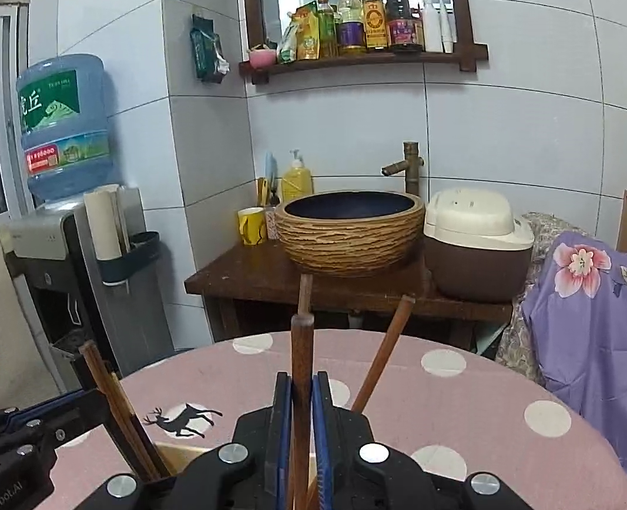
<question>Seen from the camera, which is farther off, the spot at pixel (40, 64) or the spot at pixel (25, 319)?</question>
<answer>spot at pixel (25, 319)</answer>
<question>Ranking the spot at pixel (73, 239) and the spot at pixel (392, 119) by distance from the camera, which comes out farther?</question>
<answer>spot at pixel (392, 119)</answer>
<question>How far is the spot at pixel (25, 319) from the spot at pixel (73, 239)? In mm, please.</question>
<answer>418</answer>
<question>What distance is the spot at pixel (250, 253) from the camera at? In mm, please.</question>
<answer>1074</answer>
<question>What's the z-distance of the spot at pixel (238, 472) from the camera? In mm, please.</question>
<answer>66</answer>
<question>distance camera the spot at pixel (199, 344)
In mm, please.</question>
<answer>1071</answer>
